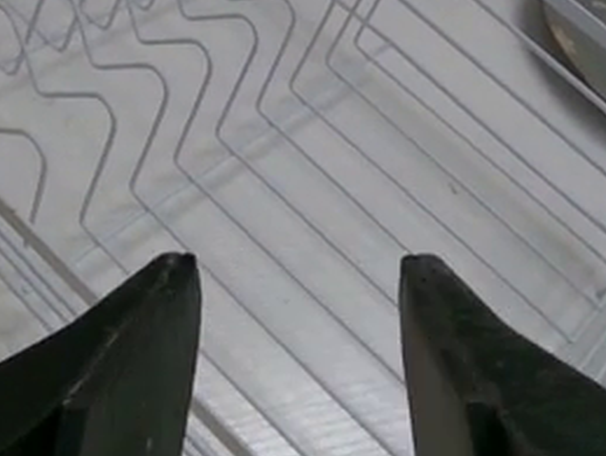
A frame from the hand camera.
Find the distance between pixel 295,454 and the camera. (Unit: centimetres) Answer in a sentence.

The photo places pixel 295,454 at a depth of 41.7 cm.

Estimate depth: pixel 340,431. (Unit: centimetres) Answer in a sentence.

The camera depth at pixel 340,431 is 43.0 cm.

Does pixel 279,424 lie beyond 70 cm of the camera?

no

Estimate the camera's range to pixel 288,242. (Unit: centimetres) Answer in a sentence.

The camera sees pixel 288,242 at a depth of 48.3 cm.

Checking: how far is pixel 190,228 from my camera right now (centimetres)? Answer in a sentence.

The photo places pixel 190,228 at a depth of 47.0 cm.

please estimate depth for pixel 326,94
(Unit: centimetres) Answer in a sentence.

The photo places pixel 326,94 at a depth of 55.1 cm.

